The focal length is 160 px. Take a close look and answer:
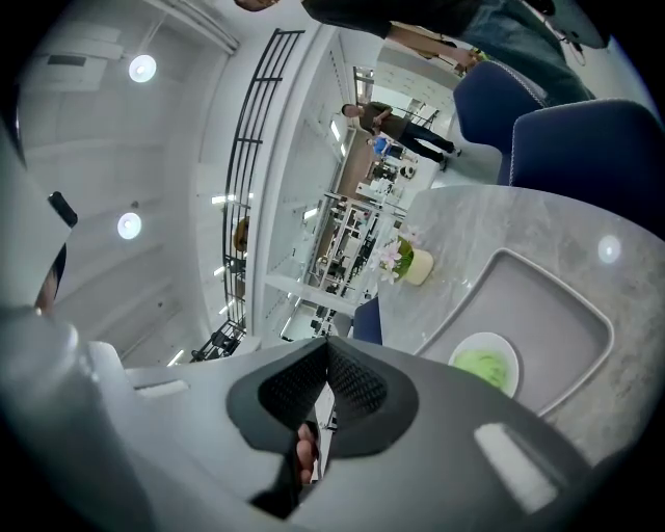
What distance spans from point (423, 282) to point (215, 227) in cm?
532.4

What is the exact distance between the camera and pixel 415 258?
515 millimetres

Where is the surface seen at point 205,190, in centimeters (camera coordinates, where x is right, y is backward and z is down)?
(-320.1, -326.6, -186.5)

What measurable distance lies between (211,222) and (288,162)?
10.048ft

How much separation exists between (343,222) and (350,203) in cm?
37.2

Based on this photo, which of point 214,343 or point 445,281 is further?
point 214,343

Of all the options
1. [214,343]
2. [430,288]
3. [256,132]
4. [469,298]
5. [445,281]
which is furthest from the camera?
[214,343]

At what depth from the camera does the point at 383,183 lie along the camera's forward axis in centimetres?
467.2

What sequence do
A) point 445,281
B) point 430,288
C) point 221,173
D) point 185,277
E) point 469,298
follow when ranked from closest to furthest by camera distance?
1. point 469,298
2. point 445,281
3. point 430,288
4. point 221,173
5. point 185,277

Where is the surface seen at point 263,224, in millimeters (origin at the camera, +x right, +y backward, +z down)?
(-1318, -3015, -759)

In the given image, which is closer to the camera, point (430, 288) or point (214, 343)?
point (430, 288)

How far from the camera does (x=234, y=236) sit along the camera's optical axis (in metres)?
3.523

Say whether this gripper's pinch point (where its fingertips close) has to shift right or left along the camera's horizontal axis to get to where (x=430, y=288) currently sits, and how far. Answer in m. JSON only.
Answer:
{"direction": "right", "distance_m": 0.355}

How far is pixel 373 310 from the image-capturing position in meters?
0.973

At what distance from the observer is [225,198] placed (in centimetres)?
309.0

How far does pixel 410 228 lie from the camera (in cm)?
56.4

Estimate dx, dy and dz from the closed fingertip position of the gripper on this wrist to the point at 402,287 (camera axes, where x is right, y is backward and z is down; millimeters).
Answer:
(353, -584, 63)

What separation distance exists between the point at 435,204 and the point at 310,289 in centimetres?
320.9

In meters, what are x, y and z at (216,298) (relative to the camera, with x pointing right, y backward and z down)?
(-3.923, -4.784, 1.278)

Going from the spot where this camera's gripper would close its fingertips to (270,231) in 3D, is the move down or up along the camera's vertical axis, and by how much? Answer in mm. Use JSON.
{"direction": "up", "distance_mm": 687}

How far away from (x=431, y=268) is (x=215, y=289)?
6.027m

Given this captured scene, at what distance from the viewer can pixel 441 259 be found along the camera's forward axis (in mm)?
470

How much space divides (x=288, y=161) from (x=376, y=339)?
3094 millimetres

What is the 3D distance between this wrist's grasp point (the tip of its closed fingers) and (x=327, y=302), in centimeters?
352.0

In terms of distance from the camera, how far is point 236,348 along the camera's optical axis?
416.8 centimetres

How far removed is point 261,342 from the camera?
457.0 cm

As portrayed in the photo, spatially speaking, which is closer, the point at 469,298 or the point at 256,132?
the point at 469,298
